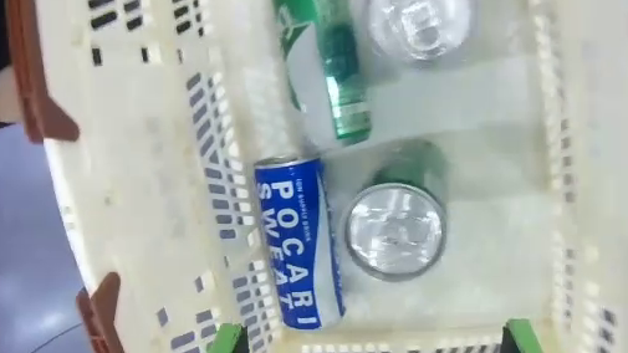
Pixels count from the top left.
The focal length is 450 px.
the blue can width across: 1.8 inches
